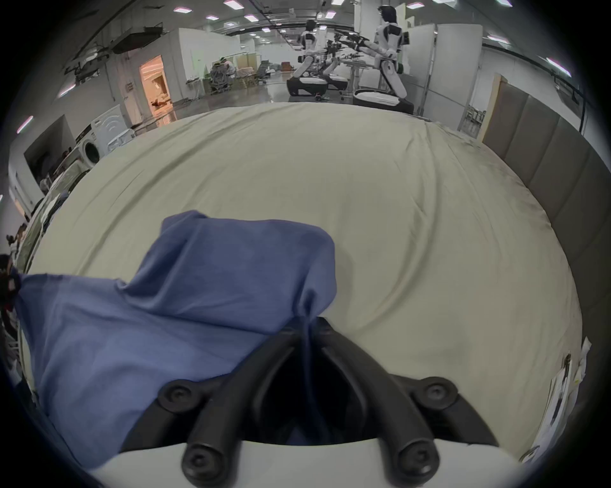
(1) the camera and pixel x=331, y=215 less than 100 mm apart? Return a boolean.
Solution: False
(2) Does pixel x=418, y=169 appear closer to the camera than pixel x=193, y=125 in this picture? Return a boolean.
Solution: True
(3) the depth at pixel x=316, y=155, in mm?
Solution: 230 mm
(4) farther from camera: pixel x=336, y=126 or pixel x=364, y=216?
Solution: Pixel x=336, y=126
